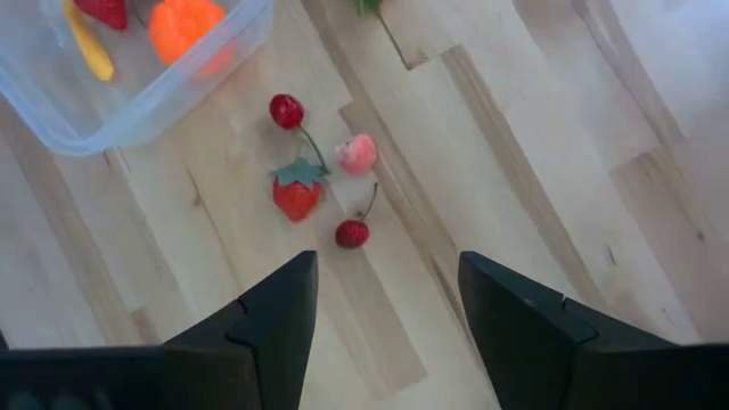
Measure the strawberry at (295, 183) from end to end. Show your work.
True size: about 3.4 cm
Edges: (280, 168), (316, 204)
Apparent size = sqrt((316 - 280)^2 + (204 - 168)^2) = 51 px
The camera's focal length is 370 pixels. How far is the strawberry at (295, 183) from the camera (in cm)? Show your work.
Distance from the camera = focal length * true size / apparent size = 370 * 3.4 / 51 = 24.7 cm
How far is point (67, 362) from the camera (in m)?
0.03
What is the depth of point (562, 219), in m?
0.26
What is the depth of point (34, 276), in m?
0.28
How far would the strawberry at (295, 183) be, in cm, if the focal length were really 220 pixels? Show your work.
Distance from the camera = focal length * true size / apparent size = 220 * 3.4 / 51 = 14.7 cm
